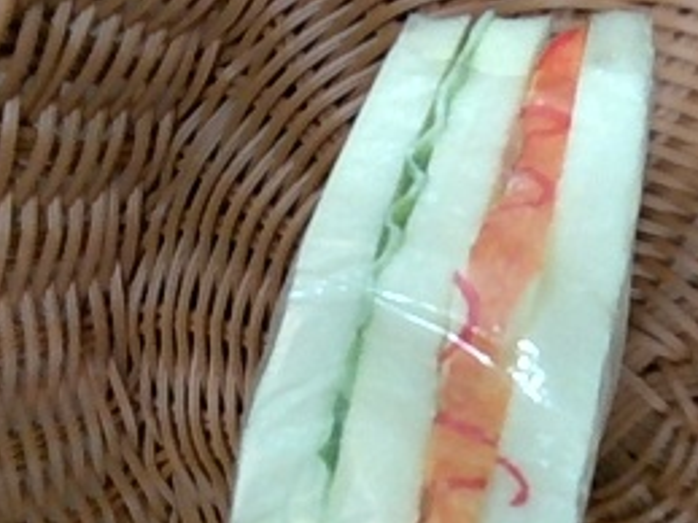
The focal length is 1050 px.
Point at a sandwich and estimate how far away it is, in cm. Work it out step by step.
Location: (462, 419)
Endpoints: (242, 449), (579, 522)
Apparent size = √((579 - 242)² + (522 - 449)²) = 345 px
Physical size ≈ 5.0 cm
Distance from the camera = focal length · physical size / apparent size = 1050 · 5.0 / 345 = 15.2 cm
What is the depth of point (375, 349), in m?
0.154
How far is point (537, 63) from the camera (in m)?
0.181
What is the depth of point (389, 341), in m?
0.154
